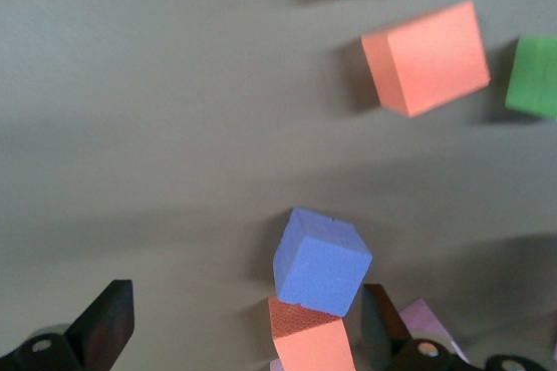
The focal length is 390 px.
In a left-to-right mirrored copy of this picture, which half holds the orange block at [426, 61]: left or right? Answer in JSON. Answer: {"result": "left"}
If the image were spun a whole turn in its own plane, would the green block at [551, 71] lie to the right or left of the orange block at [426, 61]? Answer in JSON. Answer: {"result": "right"}
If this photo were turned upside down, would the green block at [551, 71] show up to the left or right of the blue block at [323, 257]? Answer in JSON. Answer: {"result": "left"}
